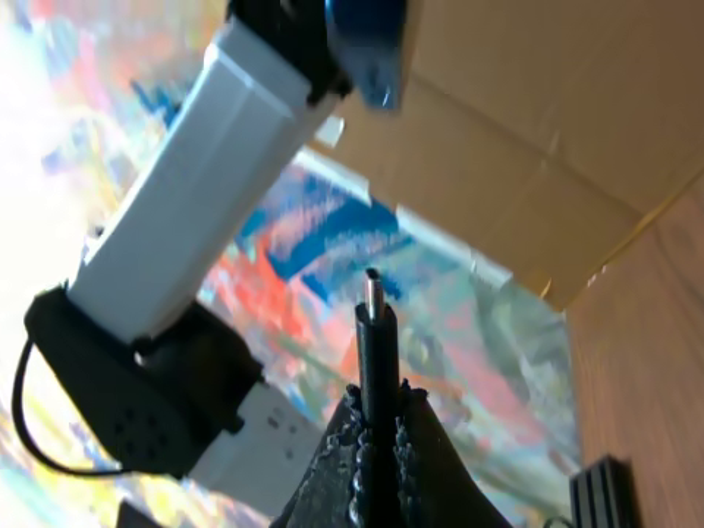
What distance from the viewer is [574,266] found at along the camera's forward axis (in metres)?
0.77

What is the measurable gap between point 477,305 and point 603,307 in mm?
244

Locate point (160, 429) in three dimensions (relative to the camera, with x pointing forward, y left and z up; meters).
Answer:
(0.275, 0.109, -0.094)

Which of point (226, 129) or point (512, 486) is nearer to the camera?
point (226, 129)

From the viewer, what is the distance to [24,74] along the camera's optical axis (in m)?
0.96

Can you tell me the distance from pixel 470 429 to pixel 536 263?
44.8 cm

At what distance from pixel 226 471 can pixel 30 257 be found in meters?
1.19

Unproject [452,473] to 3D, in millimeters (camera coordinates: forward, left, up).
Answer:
(66, -14, -29)

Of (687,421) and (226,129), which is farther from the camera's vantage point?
(687,421)

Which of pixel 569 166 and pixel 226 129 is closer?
pixel 226 129

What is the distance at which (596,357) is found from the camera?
63.8 centimetres

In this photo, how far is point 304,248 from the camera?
0.96 metres

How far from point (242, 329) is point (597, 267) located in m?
0.78

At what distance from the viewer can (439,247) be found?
0.86 metres

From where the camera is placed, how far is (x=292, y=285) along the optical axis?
3.348 feet

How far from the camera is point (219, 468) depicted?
0.29m

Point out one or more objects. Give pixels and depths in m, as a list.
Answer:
- connector [371, 326]: 0.080 m

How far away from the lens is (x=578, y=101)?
0.65m
